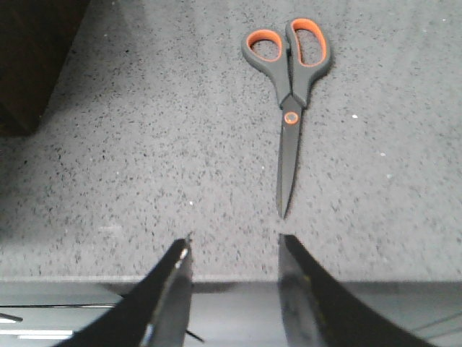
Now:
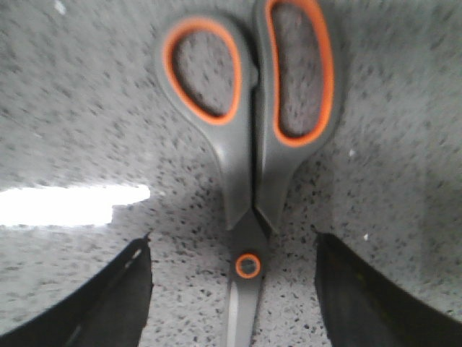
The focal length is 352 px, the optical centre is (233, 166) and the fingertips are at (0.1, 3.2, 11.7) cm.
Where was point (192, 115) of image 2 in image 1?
[259, 60]
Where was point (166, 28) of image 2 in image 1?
[247, 36]
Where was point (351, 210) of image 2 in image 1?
[347, 101]
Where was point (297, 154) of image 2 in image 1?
[312, 69]
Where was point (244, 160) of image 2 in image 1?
[285, 74]
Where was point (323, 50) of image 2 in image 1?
[320, 37]
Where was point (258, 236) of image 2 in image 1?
[295, 105]
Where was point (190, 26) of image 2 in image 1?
[258, 33]
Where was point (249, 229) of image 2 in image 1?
[290, 102]
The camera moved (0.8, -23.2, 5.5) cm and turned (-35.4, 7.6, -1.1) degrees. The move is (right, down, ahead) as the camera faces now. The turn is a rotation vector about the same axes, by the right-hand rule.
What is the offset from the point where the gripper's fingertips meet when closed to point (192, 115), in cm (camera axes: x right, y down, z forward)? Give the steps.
In image 1: (259, 60)
Lens distortion: small
With the camera's turn undone = (259, 60) rotated by (35.4, -7.6, 1.1) degrees = (218, -286)
Disparity in y = -286 - 115 = -401 px
Pixels from centre = -286 - 166 = -452 px
Depth = (focal length · move down - pixels from centre · move ahead) / disparity = (352 · (-23.2) - (-452) · 5.5) / (-401) = (-8166.4 - (-2486)) / (-401) = -5680.4 / (-401) = 14.2 cm
Right of the camera = (x - centre x) · depth / focal length = (192 - 233) · 14.2 / 352 = -1.7 cm
Down from the camera = (y - centre y) · depth / focal length = (115 - 166) · 14.2 / 352 = -2.1 cm
Offset = (right, down, depth) - fingertips = (-1.7, -2.1, 14.2) - (0.1, 3.2, 11.7) = (-1.8, -5.3, 2.5) cm
Between the fingers? no
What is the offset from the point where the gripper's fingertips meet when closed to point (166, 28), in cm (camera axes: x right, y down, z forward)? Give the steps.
In image 1: (247, 36)
Lens distortion: small
With the camera's turn undone = (247, 36) rotated by (35.4, -7.6, 1.1) degrees = (199, -351)
Disparity in y = -351 - 28 = -379 px
Pixels from centre = -351 - 166 = -517 px
Depth = (focal length · move down - pixels from centre · move ahead) / disparity = (352 · (-23.2) - (-517) · 5.5) / (-379) = (-8166.4 - (-2843.5)) / (-379) = -5322.9 / (-379) = 14.0 cm
Right of the camera = (x - centre x) · depth / focal length = (166 - 233) · 14.0 / 352 = -2.7 cm
Down from the camera = (y - centre y) · depth / focal length = (28 - 166) · 14.0 / 352 = -5.5 cm
Offset = (right, down, depth) - fingertips = (-2.7, -5.5, 14.0) - (0.1, 3.2, 11.7) = (-2.8, -8.7, 2.3) cm
Between the fingers? no
